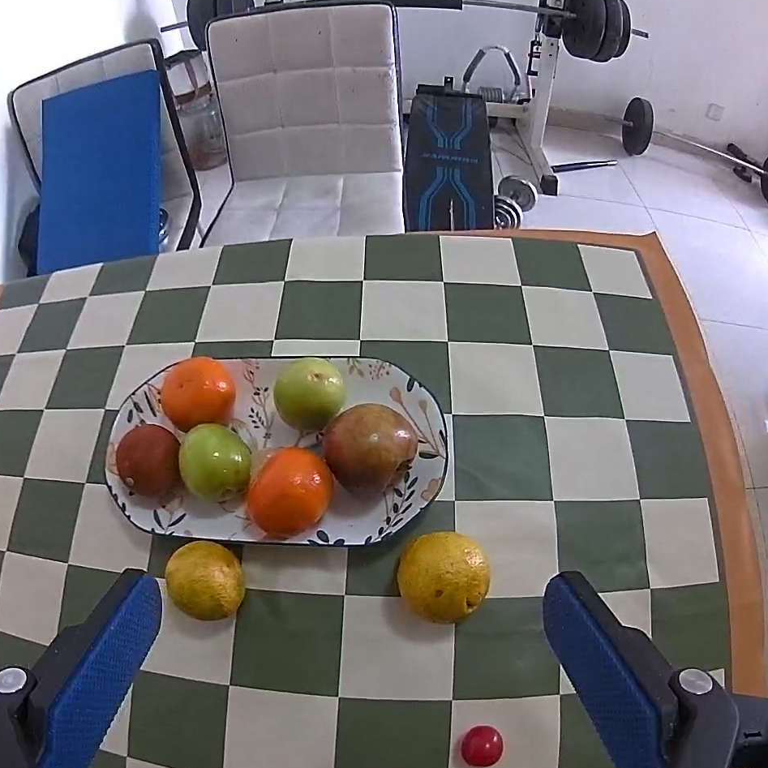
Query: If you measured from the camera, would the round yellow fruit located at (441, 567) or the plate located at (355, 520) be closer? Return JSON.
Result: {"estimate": "round yellow fruit"}
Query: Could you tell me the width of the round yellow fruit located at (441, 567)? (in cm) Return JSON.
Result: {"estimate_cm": 5.9}
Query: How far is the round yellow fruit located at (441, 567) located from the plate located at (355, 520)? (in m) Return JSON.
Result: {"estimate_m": 0.085}
